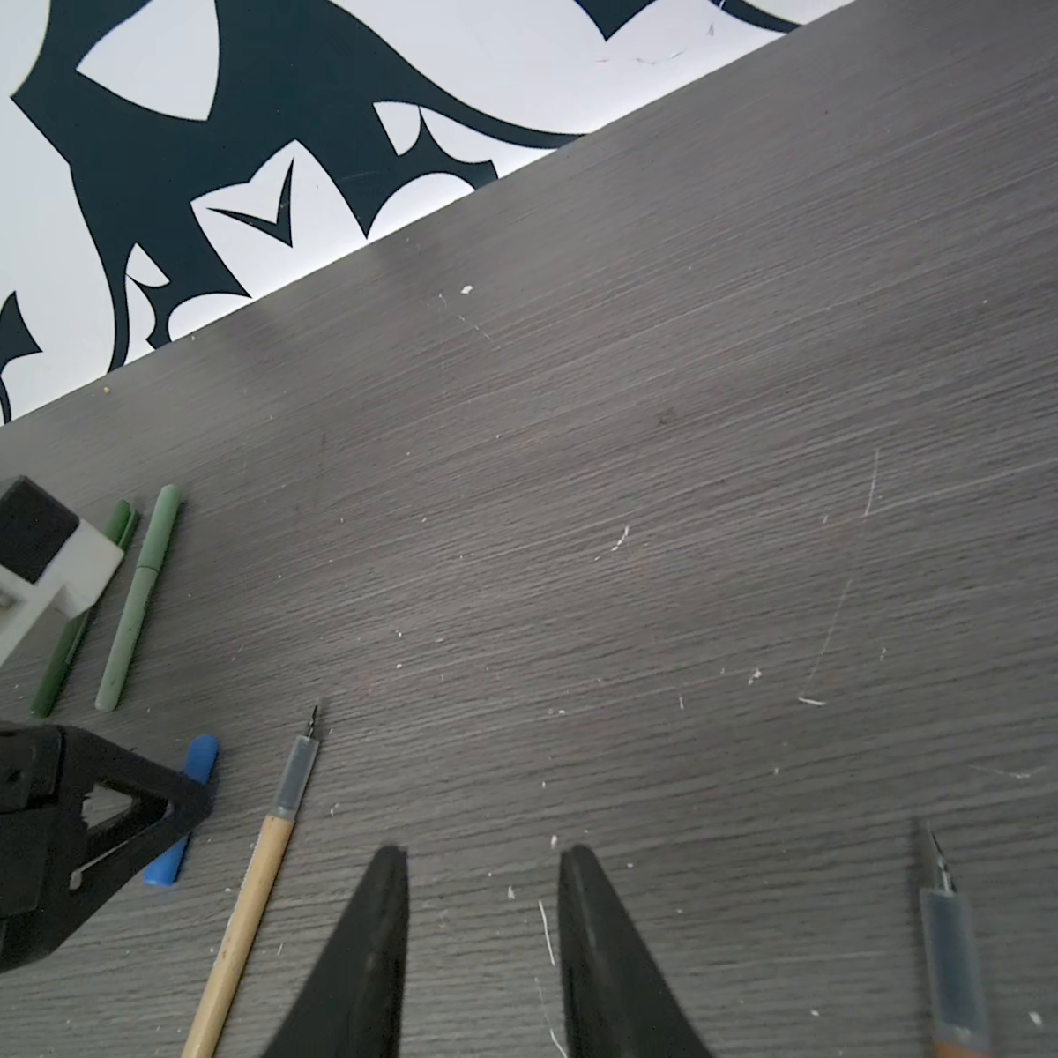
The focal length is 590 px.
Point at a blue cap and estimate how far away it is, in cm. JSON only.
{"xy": [200, 756], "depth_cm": 27.8}
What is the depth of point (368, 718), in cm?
25.8
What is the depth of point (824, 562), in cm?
21.3
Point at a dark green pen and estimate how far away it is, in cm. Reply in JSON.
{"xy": [57, 677], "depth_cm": 35.5}
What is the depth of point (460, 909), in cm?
20.5
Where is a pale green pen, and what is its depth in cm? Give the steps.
Position in the image: (141, 605)
Endpoints: (103, 712), (174, 485)
Apparent size = √((174 - 103)² + (712 - 485)²) = 238 px
True size ≈ 13.8 cm
Depth = focal length · true size / apparent size = 590 · 13.8 / 238 = 34.2 cm
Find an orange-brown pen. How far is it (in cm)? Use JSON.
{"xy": [945, 944], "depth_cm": 14.9}
